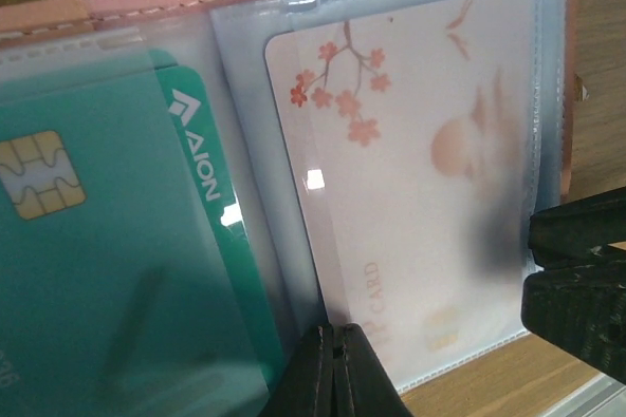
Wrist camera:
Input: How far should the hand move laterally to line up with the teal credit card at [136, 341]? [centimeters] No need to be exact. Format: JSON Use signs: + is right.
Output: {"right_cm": -3}
